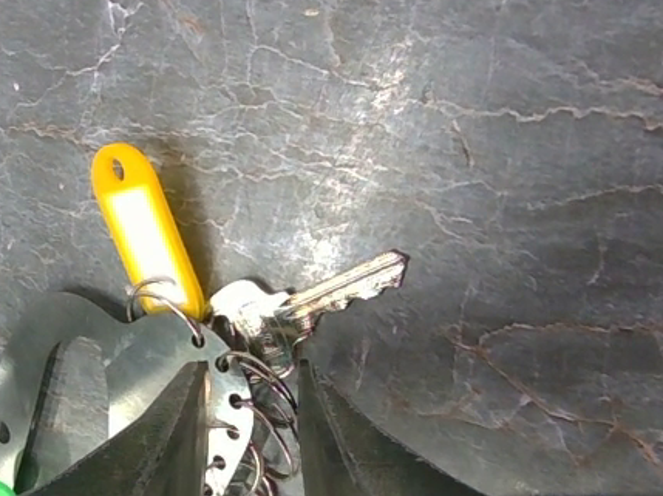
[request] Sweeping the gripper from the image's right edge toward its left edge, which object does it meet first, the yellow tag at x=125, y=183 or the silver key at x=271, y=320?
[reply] The silver key.
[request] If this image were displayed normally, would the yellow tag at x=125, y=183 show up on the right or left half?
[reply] Left.
